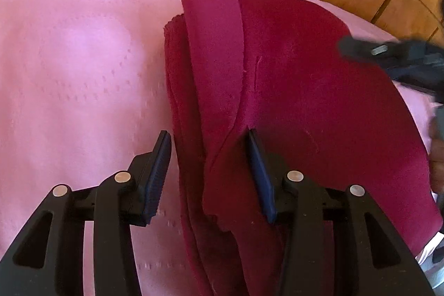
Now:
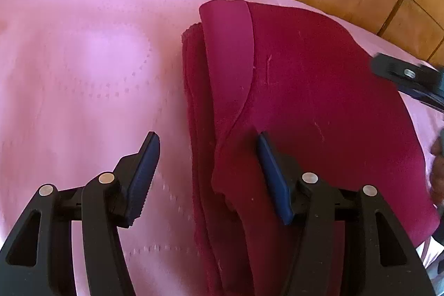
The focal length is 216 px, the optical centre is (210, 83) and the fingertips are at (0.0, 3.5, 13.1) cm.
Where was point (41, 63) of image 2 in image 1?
[18, 63]
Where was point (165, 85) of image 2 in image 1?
[147, 83]
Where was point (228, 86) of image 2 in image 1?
[215, 83]
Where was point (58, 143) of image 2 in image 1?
[36, 152]
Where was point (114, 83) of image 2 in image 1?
[92, 83]
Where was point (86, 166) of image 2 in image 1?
[66, 176]
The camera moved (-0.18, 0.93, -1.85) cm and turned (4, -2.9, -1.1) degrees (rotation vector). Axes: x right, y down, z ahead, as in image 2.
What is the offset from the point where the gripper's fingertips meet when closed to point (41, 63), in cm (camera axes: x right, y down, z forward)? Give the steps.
Match in image 1: (18, 63)
Lens distortion: too large to triangulate
Depth ≈ 18.2 cm
Right of the camera ≈ -18.4 cm
Down from the camera ≈ -2.2 cm
Offset = (right, down, depth) − fingertips = (-18.4, -2.2, 18.2) − (0.0, 3.5, 13.1) = (-18.4, -5.7, 5.1) cm
Between the fingers? no
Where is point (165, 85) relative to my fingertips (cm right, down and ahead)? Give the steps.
Match in image 1: (147, 83)
Lens distortion: small
Corrected for the turn = (147, 83) rotated by (-4, 2.9, 1.1) degrees = (158, 97)
Shift in y = 97 − 85 = 12 px
Pixels from centre = 97 − 83 = 14 px
Depth = (focal length × move down − pixels from centre × move ahead) ÷ shift = (216 × 0.93 − 14 × (-1.85)) ÷ 12 = (200.88 − (-25.9)) ÷ 12 = 226.78 ÷ 12 = 18.9 cm
Right of the camera = (x − centre x) × depth ÷ focal length = (165 − 210) × 18.9 ÷ 216 = -3.9 cm
Down from the camera = (y − centre y) × depth ÷ focal length = (85 − 83) × 18.9 ÷ 216 = 0.2 cm
Offset = (right, down, depth) − fingertips = (-3.9, 0.2, 18.9) − (0.0, 3.5, 13.1) = (-3.9, -3.3, 5.8) cm
Between the fingers? no
